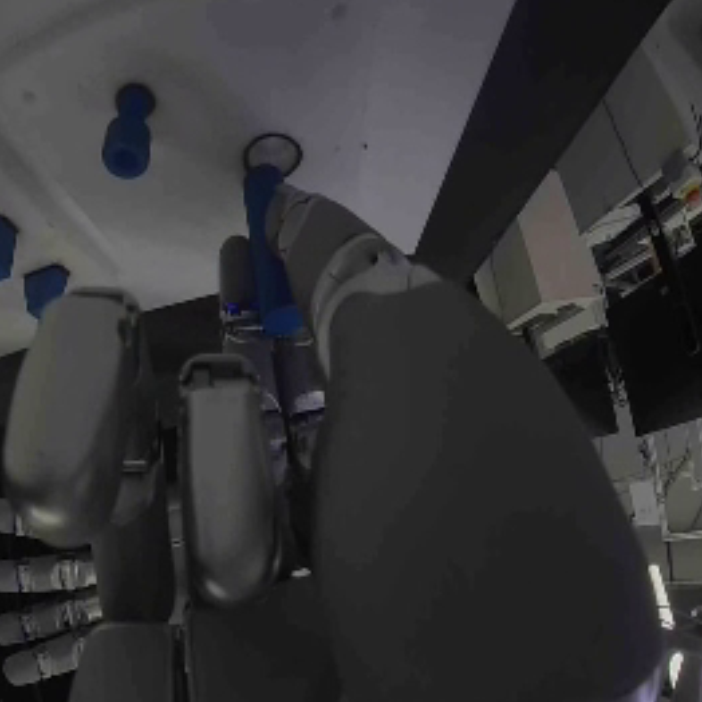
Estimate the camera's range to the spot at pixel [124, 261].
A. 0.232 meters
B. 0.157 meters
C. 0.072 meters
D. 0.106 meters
B
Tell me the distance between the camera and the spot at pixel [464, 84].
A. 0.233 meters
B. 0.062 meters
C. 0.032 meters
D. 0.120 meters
D
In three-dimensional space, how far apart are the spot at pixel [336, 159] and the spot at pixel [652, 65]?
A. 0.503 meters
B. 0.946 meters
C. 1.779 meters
B
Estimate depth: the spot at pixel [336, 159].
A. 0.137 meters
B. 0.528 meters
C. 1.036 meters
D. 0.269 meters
A
